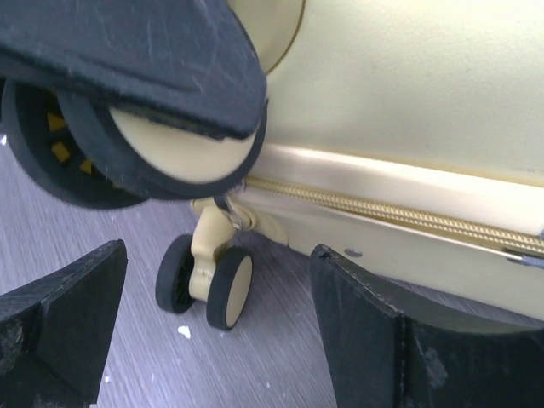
Q: Sorting objects by depth in ascending order, with depth measured from the camera, which comes last, the zipper located at (x=519, y=244) or the twin caster wheel located at (x=213, y=280)?
A: the twin caster wheel
Q: Suppose the luggage located at (x=419, y=171) and the twin caster wheel located at (x=213, y=280) switched positions. On which side of the luggage located at (x=419, y=171) would the twin caster wheel located at (x=213, y=280) then be, right or left?
A: right
Q: If a hand at the photo's centre retreats from the zipper located at (x=519, y=244), does it go left or right?
A: left
Q: Would light from a torch held at the twin caster wheel located at (x=213, y=280) have to travel left or right across the picture to reach the luggage located at (x=419, y=171)?
A: right
Q: If a cord tied at the lens exactly reached the twin caster wheel located at (x=213, y=280), would it be too short for the luggage located at (x=419, y=171)?
A: no
Q: Which side of the gripper, right or left, faces toward the zipper located at (x=519, y=244) in the camera image?
A: right
